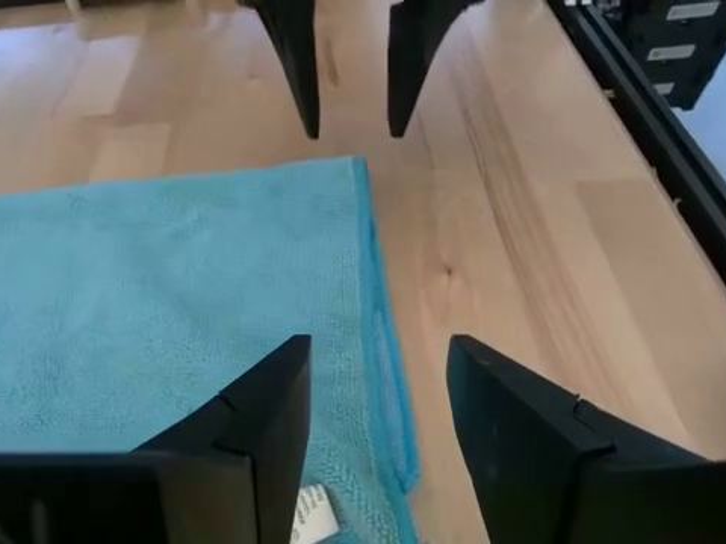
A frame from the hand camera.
Query: hey which is further back, the spot at <29, 144> or the spot at <288, 472>
Result: the spot at <29, 144>
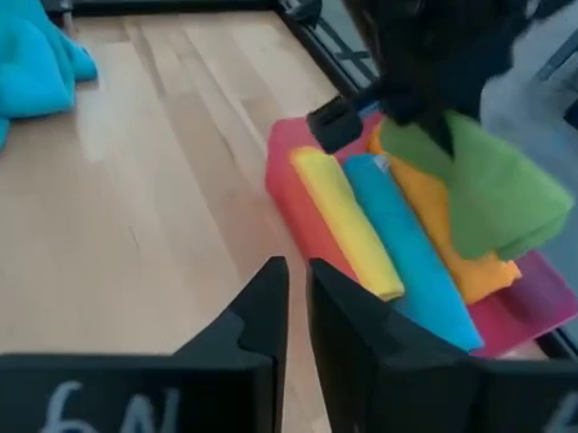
Query: hey which is further back, the spot at <488, 42> or the spot at <385, 182>
Result: the spot at <385, 182>
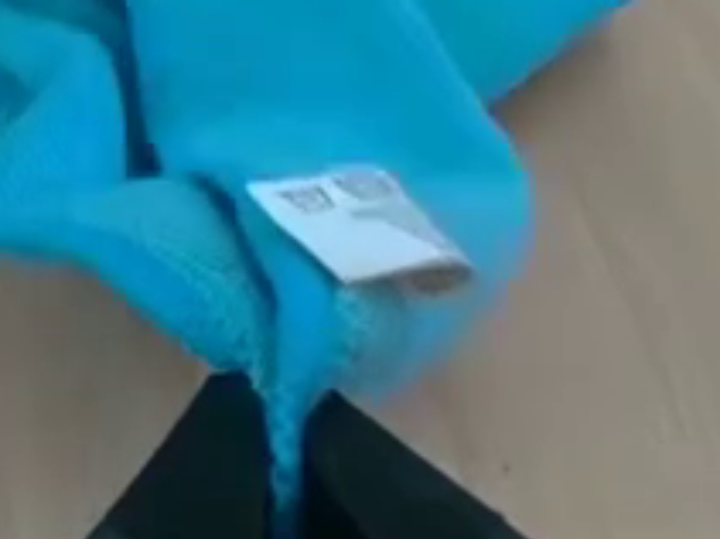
Query: hey which is further back, the spot at <663, 83> or the spot at <11, 284>
Result: the spot at <663, 83>
